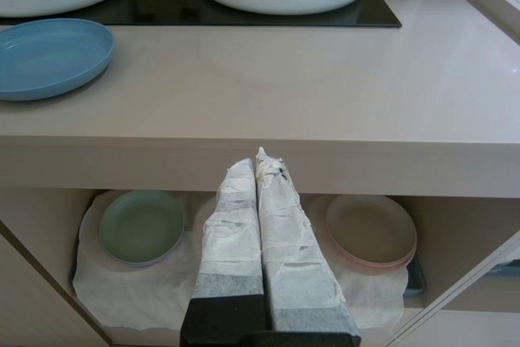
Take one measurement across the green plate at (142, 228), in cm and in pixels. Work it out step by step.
Real span ≈ 19.0 cm
Edge pixels: (99, 228), (183, 228)
Span in the image = 183 - 99 = 84 px
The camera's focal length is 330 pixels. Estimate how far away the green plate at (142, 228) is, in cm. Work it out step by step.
Distance = focal length × real span / span in the image = 330 × 19.0 / 84 = 74.6 cm
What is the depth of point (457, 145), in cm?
32.8
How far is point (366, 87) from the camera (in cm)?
38.9
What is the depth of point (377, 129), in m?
0.34
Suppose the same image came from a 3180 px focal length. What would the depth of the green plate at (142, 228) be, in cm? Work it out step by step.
Distance = focal length × real span / span in the image = 3180 × 19.0 / 84 = 719.3 cm
